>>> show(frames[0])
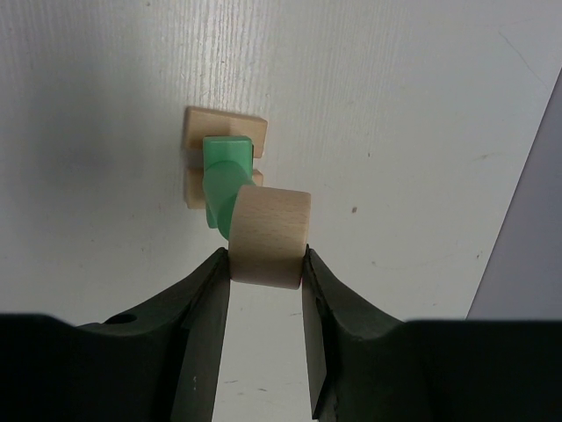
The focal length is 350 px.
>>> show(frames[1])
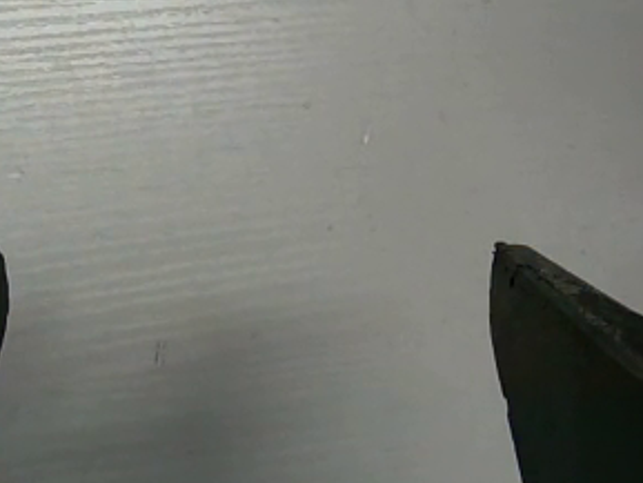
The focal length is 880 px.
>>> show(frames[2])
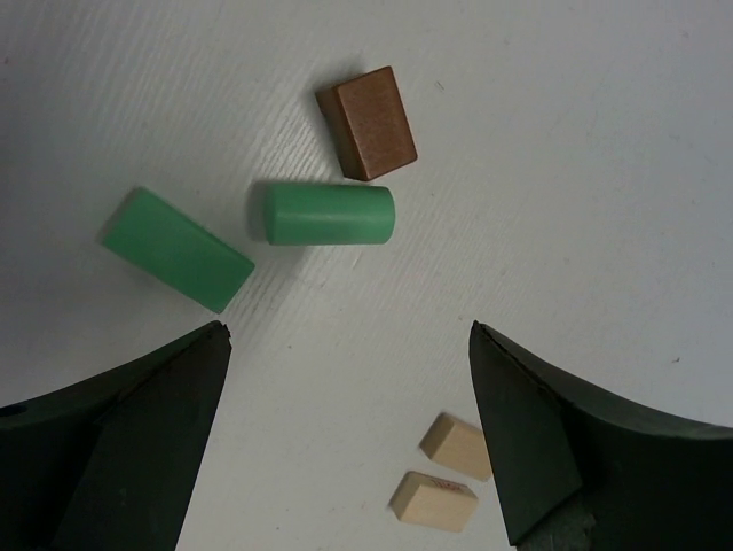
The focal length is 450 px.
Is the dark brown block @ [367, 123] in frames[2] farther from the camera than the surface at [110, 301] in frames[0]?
no
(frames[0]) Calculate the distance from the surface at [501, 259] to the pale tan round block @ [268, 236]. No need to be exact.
around 41 cm
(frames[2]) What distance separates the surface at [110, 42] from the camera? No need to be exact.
around 18 cm
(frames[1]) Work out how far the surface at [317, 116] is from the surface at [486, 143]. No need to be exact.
around 5 cm
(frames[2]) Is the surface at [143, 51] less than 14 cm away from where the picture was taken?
no
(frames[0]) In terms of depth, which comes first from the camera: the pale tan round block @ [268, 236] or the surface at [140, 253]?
the pale tan round block @ [268, 236]
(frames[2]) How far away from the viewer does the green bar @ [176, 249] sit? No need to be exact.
around 20 cm
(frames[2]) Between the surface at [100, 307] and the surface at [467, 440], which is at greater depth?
the surface at [467, 440]
